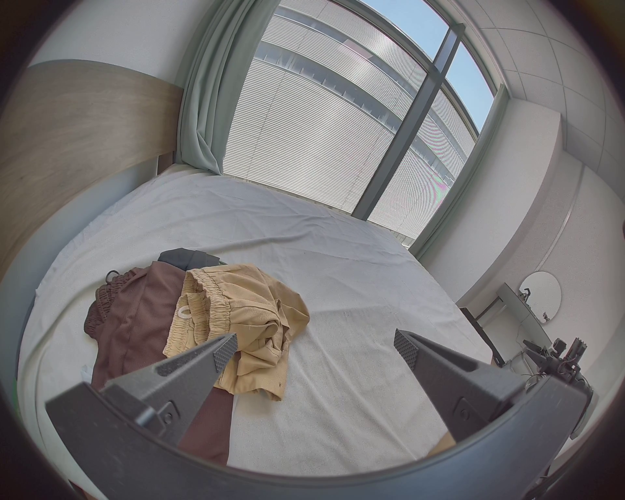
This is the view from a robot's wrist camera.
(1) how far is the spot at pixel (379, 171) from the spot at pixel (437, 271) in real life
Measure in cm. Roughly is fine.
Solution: 139 centimetres
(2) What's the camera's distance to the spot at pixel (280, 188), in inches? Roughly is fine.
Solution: 50 inches
